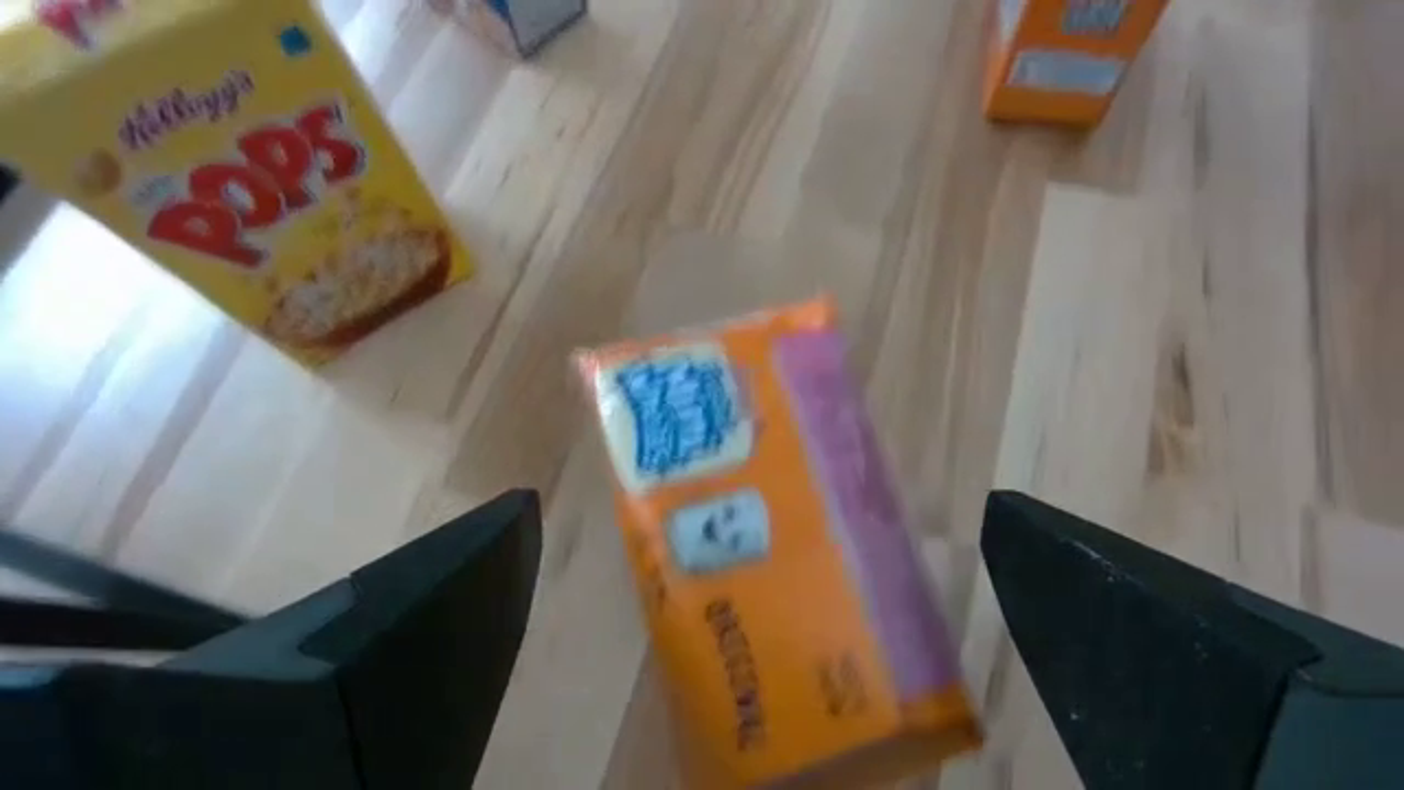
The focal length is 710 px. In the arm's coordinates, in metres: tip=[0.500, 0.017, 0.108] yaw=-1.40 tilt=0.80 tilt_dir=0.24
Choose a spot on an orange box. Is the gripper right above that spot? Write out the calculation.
Orange box: pixel (768, 547)
Going straight down, the gripper lands at: (772, 525)
Offset right in the image ≈ -0.001 m
Offset up in the image ≈ -0.007 m
Image right, in the arm's axes = (cos(yaw), sin(yaw)) = (cos(-1.40), sin(-1.40)) = (0.170, -0.985)
Image up, in the arm's axes = (-sin(yaw), cos(yaw)) = (0.985, 0.170)
Move = offset right * image right + offset up * image up = -0.001 * (0.170, -0.985) + (-0.007) * (0.985, 0.170) = (-0.007, 0.000) m
New position = tip + move = (0.500, 0.017) + (-0.007, 0.000) = (0.493, 0.017) m
Length of the move = sqrt((-0.007)^2 + 0.000^2) = 0.007 m
Lined up (within 0.02 m)? 0.007 < 0.02, so yes
